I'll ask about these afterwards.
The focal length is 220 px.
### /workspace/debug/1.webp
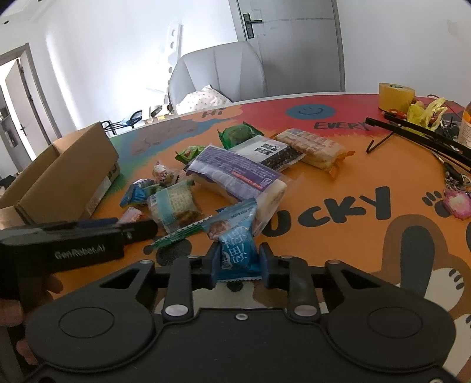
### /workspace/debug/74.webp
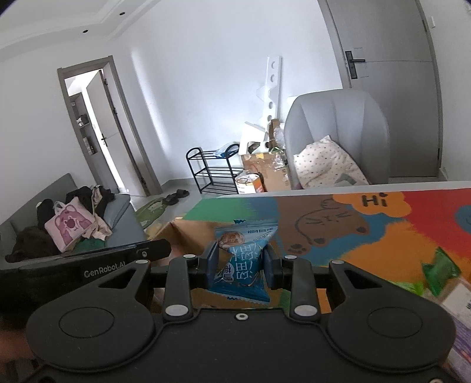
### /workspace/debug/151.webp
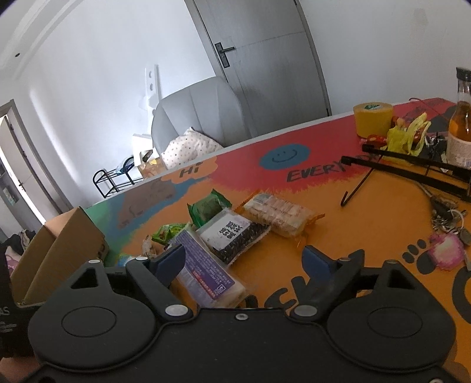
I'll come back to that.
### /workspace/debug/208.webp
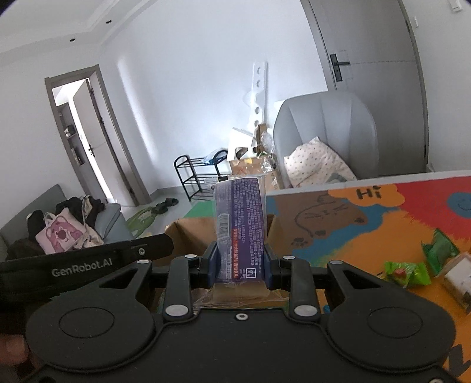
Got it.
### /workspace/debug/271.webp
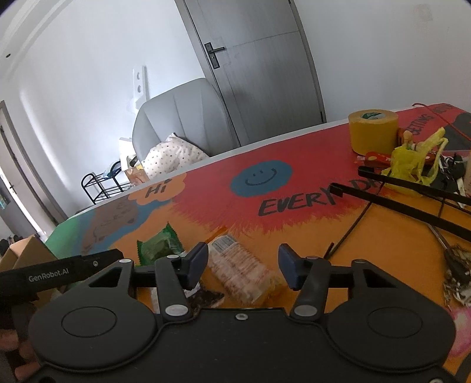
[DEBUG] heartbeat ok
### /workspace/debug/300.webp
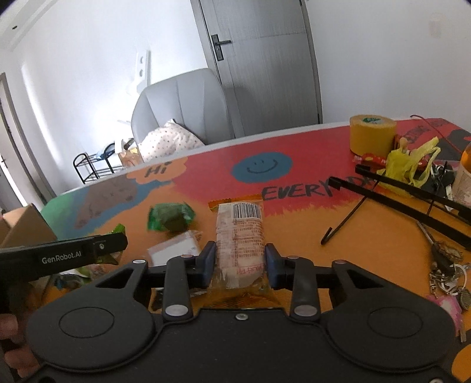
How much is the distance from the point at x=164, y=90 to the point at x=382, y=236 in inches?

About 41 inches

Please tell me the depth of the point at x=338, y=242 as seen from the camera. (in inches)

About 8 inches

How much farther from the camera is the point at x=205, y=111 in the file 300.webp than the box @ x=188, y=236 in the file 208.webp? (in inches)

23 inches

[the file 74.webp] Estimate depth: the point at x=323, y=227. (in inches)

About 14 inches

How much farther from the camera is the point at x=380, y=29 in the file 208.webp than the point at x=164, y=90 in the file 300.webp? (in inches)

8 inches

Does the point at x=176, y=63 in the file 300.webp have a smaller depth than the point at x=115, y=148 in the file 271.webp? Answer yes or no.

Yes

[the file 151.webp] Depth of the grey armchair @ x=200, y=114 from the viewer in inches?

About 40 inches

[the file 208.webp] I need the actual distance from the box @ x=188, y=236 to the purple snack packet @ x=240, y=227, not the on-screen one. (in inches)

About 8 inches

